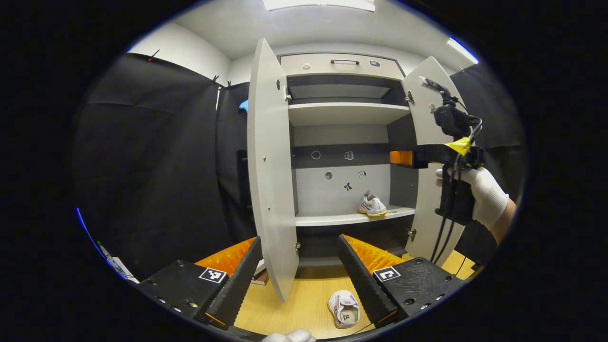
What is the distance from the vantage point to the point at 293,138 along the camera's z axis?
2.227 feet

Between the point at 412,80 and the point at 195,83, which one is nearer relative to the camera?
the point at 412,80

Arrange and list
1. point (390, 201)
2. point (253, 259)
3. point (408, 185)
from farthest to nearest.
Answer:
1. point (390, 201)
2. point (408, 185)
3. point (253, 259)

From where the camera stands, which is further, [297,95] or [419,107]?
[297,95]

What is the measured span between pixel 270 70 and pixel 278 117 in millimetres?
138

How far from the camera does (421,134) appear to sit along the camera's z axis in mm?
383

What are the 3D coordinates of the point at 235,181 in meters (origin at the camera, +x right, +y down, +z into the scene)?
(-0.425, 0.059, 0.889)

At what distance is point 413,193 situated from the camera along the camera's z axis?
1.523 ft

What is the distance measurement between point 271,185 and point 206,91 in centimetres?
89.4

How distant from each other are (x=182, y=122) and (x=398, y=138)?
1057 millimetres

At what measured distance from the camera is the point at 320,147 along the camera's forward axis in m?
0.696

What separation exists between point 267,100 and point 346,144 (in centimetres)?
50.5

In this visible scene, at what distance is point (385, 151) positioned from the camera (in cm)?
67.7

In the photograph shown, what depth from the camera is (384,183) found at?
68.3cm

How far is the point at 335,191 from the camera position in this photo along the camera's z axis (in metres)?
0.699

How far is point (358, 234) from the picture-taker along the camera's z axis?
25.56 inches

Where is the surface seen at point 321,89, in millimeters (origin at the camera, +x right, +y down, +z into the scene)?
(79, -405, 552)

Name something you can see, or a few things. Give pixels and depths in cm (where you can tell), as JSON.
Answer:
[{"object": "shelf", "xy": [345, 219], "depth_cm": 45.0}, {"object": "floor", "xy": [294, 304]}]
